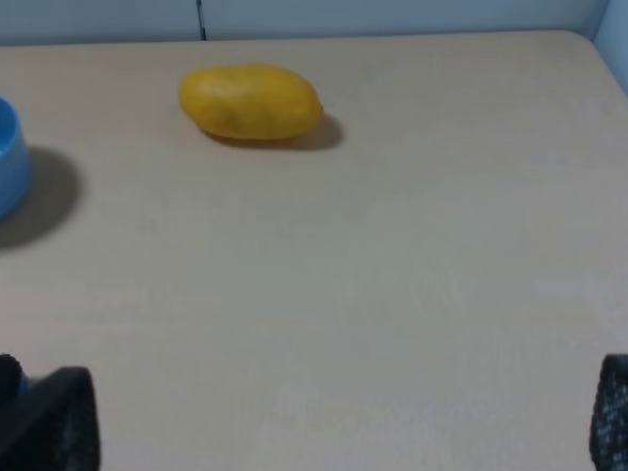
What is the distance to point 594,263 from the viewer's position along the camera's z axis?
48.4cm

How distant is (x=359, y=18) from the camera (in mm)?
692

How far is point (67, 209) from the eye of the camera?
1.694 ft

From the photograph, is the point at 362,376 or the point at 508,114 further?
the point at 508,114

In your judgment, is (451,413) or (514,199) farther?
(514,199)

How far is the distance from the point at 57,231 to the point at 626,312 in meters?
0.417

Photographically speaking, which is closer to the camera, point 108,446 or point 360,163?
point 108,446

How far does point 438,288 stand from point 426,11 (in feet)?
1.160

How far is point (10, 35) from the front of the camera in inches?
27.06

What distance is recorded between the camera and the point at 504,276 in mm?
475

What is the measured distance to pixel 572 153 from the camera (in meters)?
0.569

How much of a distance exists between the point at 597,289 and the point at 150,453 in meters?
0.321

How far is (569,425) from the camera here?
39.6cm

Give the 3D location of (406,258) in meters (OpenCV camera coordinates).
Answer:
(0.069, 0.017, 0.485)

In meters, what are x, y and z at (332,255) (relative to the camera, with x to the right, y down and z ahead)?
(0.014, 0.015, 0.485)

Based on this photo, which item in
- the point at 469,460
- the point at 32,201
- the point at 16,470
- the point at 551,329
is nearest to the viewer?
the point at 16,470

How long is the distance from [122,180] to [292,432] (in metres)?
0.263

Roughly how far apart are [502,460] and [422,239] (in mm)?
176

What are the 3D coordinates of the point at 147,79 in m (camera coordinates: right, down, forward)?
(-0.161, -0.151, 0.641)

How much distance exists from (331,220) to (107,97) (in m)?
0.262

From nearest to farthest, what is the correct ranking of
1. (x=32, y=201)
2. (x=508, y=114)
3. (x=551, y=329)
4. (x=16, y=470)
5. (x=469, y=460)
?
(x=16, y=470)
(x=469, y=460)
(x=551, y=329)
(x=32, y=201)
(x=508, y=114)

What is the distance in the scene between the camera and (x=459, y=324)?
17.47 inches

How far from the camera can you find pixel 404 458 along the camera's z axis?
37.9 centimetres
